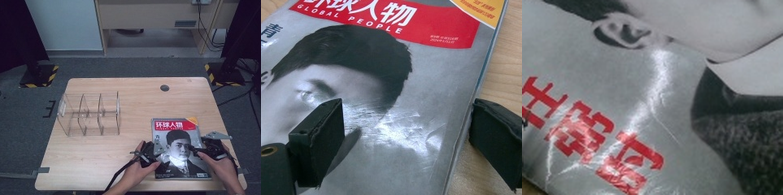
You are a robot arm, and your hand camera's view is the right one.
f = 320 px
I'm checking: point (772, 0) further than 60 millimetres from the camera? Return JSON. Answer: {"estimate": true}
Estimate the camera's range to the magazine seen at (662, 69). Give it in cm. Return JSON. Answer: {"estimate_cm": 11.7}
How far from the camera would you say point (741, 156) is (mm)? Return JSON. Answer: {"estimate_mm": 103}
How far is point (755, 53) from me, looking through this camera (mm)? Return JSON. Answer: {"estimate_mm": 123}
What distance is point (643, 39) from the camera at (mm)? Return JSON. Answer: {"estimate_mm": 123}
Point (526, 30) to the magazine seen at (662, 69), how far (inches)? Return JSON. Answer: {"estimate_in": 2.2}
